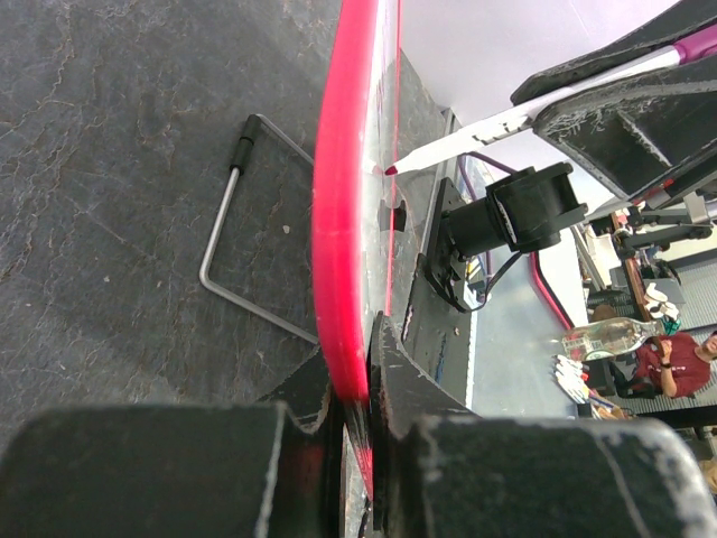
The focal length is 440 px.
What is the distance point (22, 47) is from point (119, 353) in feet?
0.51

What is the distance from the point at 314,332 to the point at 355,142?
0.26 m

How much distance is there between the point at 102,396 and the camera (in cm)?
19.2

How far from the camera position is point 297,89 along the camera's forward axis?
1.295 ft

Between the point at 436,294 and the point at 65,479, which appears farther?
the point at 436,294

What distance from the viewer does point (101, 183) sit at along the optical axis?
0.726 feet

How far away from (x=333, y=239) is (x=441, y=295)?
440 millimetres

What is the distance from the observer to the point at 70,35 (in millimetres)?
233

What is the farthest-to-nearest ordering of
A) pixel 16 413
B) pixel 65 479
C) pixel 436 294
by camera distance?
1. pixel 436 294
2. pixel 16 413
3. pixel 65 479

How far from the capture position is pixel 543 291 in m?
0.86

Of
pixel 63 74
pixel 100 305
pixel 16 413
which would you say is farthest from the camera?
pixel 63 74

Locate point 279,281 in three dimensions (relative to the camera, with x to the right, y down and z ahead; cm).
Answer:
(-5.9, 0.8, 30.2)

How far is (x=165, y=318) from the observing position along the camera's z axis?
0.23 metres

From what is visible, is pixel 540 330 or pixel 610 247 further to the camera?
pixel 610 247

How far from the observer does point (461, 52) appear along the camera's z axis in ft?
2.21

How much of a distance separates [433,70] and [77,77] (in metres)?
0.58

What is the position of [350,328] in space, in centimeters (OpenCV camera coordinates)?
(-0.3, 1.0, 7.4)

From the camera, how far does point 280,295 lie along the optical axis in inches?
11.75

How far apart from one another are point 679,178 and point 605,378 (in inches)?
141.52

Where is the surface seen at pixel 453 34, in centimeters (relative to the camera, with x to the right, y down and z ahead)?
(13.2, -35.6, 65.8)

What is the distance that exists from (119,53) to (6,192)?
0.379 ft

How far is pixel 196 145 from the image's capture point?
280 millimetres

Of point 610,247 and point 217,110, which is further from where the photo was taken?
point 610,247
